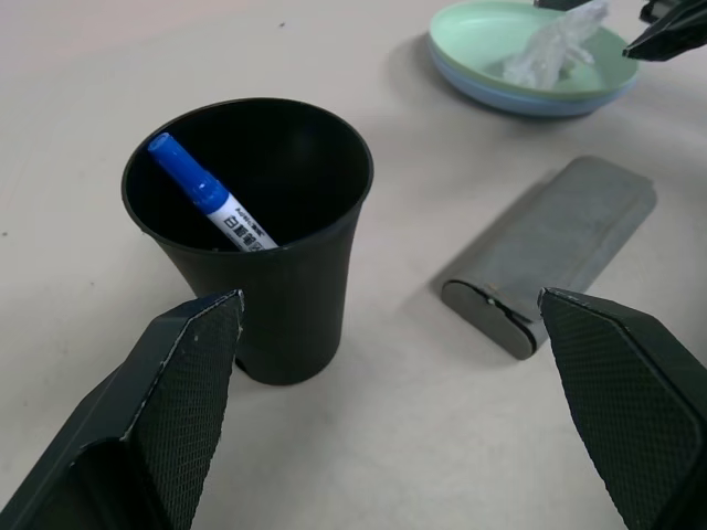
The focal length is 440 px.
the pale blue plate at (520,102) observed depth ... 35.6 centimetres.
distance camera to the surface at (595,285) ... 26.8 centimetres.
farther of the blue-capped marker at (209,199) and the surface at (409,96) ... The surface at (409,96).
